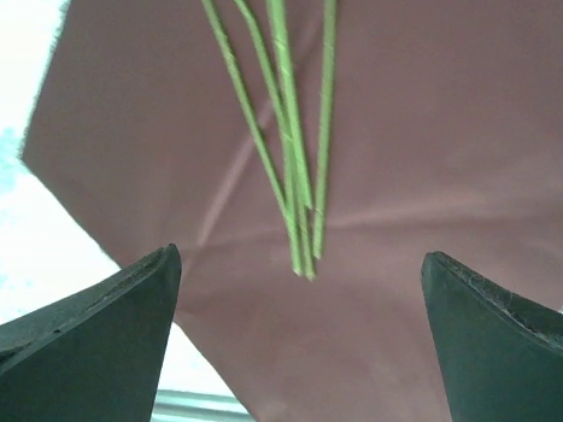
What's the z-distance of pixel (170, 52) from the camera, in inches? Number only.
17.3

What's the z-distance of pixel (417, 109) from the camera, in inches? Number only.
13.3

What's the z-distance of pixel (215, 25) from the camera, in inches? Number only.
16.0

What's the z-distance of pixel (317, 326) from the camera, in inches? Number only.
16.1

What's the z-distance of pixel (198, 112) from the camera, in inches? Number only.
17.1

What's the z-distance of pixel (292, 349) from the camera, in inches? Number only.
16.8

